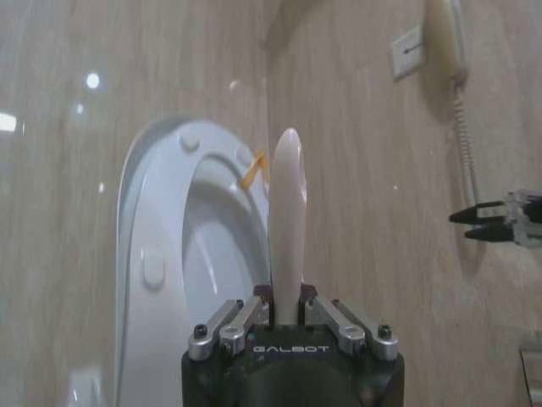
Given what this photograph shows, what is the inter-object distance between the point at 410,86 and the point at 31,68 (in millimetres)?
968

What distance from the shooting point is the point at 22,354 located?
0.559 m

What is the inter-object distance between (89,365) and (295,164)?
2.354 ft

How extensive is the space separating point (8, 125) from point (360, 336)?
798mm

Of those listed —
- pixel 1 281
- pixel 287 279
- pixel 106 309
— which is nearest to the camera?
pixel 287 279

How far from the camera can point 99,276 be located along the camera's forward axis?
2.246 ft

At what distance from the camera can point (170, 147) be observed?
0.498m

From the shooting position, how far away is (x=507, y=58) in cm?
61.4

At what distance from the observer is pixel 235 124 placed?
3.488 feet

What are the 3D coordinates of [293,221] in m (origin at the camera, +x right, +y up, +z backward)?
(0.011, -0.006, -0.159)

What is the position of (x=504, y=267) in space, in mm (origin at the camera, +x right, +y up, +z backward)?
(504, -97, -593)

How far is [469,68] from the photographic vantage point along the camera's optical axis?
0.662 m

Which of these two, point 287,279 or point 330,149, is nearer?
point 287,279

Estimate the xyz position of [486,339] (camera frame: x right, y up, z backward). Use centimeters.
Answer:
(47.7, -22.0, -60.8)

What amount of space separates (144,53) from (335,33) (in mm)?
662

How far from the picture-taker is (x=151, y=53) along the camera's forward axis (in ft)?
2.799

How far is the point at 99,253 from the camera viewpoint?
69.1cm

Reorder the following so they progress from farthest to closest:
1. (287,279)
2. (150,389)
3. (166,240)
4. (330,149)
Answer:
(330,149) → (166,240) → (150,389) → (287,279)

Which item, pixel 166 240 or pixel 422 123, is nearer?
pixel 166 240

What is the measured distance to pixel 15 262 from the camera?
0.574m

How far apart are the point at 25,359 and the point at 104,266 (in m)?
0.197

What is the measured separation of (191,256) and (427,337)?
60.5 cm
